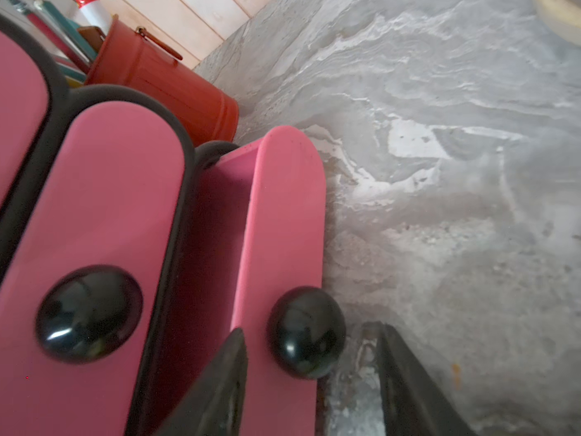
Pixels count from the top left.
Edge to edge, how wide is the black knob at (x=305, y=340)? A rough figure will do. About 3 cm
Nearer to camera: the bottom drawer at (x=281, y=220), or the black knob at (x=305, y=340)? The black knob
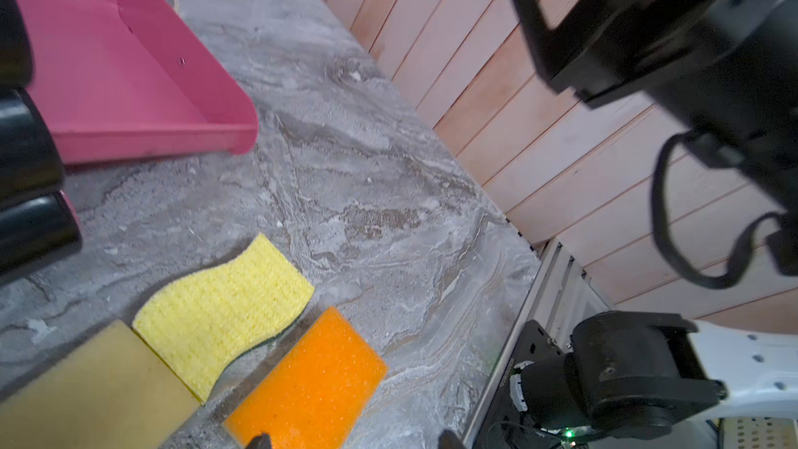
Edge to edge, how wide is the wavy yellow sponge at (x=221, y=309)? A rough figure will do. About 6 cm
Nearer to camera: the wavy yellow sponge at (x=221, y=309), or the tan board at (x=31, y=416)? The tan board
